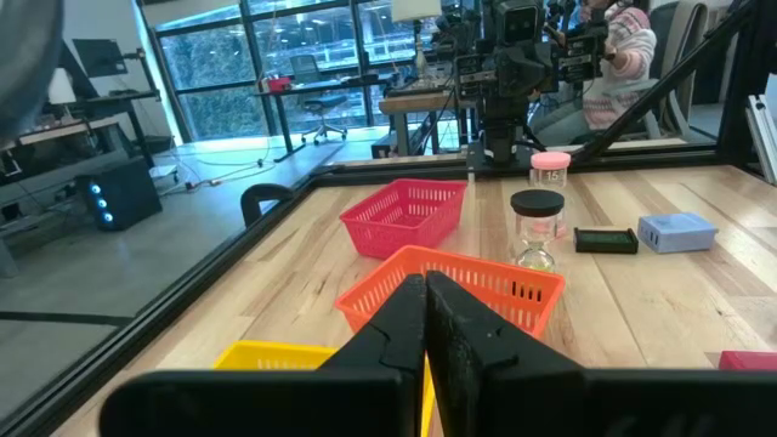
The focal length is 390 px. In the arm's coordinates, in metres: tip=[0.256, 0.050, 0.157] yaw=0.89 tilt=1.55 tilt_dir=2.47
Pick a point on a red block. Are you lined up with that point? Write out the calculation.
Red block: at (737, 359)
Going straight down, the gripper lands: below the picture
Error right in the picture ≈ 0.207 m
Error up in the picture ≈ 0.120 m
Picture right, in the arm's axes = (cos(yaw), sin(yaw)) = (cos(0.89), sin(0.89)) = (0.629, 0.777)
Picture up, in the arm's axes = (-sin(yaw), cos(yaw)) = (-0.777, 0.629)
Move = error right × picture right + error up × picture up = 0.207 × (0.629, 0.777) + 0.120 × (-0.777, 0.629) = (0.037, 0.236) m
Target = tip + move = (0.256, 0.050) + (0.037, 0.236) = (0.293, 0.286) m
Distance to move = √(0.037² + 0.236²) = 0.239 m
Lined up (within 0.02 m)? 0.239 ≥ 0.02, so no
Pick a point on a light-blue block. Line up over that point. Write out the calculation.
Light-blue block: at (675, 232)
Going straight down, the gripper lands: below the picture
Error right in the picture ≈ 0.274 m
Error up in the picture ≈ 0.289 m
Picture right, in the arm's axes = (cos(yaw), sin(yaw)) = (cos(0.89), sin(0.89)) = (0.629, 0.777)
Picture up, in the arm's axes = (-sin(yaw), cos(yaw)) = (-0.777, 0.629)
Move = error right × picture right + error up × picture up = 0.274 × (0.629, 0.777) + 0.289 × (-0.777, 0.629) = (-0.052, 0.395) m
Target = tip + move = (0.256, 0.050) + (-0.052, 0.395) = (0.204, 0.445) m
Distance to move = √((-0.052)² + 0.395²) = 0.398 m
Lined up already (within 0.02 m)? 0.398 ≥ 0.02, so no
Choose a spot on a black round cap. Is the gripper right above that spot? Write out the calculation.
Black round cap: at (532, 202)
Going straight down, the gripper lands: below the picture
Error right in the picture ≈ 0.106 m
Error up in the picture ≈ 0.239 m
Picture right, in the arm's axes = (cos(yaw), sin(yaw)) = (cos(0.89), sin(0.89)) = (0.629, 0.777)
Picture up, in the arm's axes = (-sin(yaw), cos(yaw)) = (-0.777, 0.629)
Move = error right × picture right + error up × picture up = 0.106 × (0.629, 0.777) + 0.239 × (-0.777, 0.629) = (-0.119, 0.233) m
Target = tip + move = (0.256, 0.050) + (-0.119, 0.233) = (0.137, 0.283) m
Distance to move = √((-0.119)² + 0.233²) = 0.262 m
Lined up (within 0.02 m)? 0.262 ≥ 0.02, so no
